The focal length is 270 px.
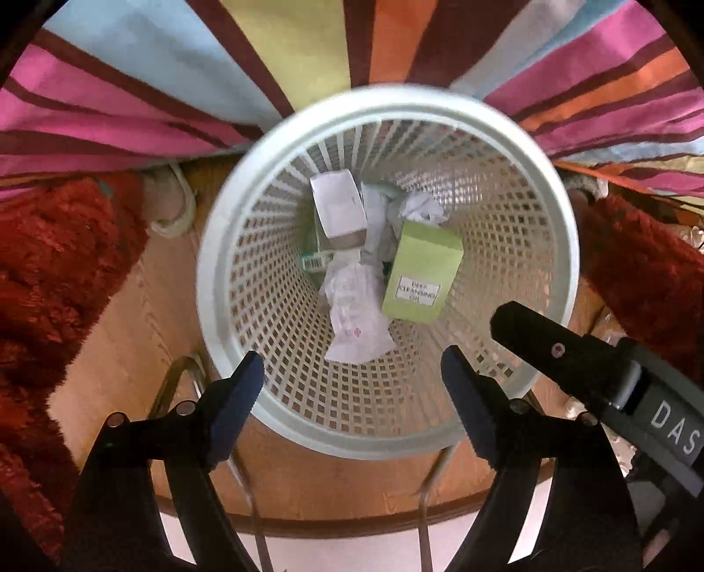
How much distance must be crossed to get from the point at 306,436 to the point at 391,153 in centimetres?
21.4

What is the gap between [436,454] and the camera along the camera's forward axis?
19.77 inches

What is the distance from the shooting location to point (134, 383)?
15.50 inches

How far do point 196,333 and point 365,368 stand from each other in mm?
287

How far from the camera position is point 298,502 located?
0.53m

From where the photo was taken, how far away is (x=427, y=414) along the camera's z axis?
0.663ft

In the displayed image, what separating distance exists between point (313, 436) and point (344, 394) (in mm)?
55

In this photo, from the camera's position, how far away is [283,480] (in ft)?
1.62

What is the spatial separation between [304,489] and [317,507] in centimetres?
11.6

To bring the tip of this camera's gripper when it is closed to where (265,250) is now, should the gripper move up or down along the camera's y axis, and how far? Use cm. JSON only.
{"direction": "up", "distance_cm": 6.0}

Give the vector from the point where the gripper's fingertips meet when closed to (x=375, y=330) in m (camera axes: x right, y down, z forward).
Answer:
(0.023, 0.007, 0.125)

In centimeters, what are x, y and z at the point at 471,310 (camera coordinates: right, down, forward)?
(12.1, 2.5, 25.4)

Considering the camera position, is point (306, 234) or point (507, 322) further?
point (306, 234)

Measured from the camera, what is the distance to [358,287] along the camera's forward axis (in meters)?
0.25

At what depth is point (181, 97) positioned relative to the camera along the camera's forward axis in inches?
2.79

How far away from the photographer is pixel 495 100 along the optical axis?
95 mm

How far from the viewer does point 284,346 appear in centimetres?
20.7

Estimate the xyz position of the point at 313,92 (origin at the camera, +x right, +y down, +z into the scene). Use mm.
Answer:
(-16, -85, 95)

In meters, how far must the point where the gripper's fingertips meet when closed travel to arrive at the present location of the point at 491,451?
0.08

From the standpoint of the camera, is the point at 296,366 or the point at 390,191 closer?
the point at 296,366

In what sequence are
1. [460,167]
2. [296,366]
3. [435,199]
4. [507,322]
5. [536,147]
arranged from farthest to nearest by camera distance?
[435,199] → [296,366] → [460,167] → [536,147] → [507,322]

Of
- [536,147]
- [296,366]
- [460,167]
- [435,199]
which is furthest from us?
[435,199]

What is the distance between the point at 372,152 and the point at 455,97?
87 mm

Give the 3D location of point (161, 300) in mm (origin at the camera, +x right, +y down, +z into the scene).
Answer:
(-302, 22, 351)

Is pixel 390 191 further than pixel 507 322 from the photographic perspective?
Yes

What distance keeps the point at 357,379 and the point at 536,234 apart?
19.2cm

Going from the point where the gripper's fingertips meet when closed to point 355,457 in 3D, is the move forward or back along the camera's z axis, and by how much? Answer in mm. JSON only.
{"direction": "forward", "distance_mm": 39}
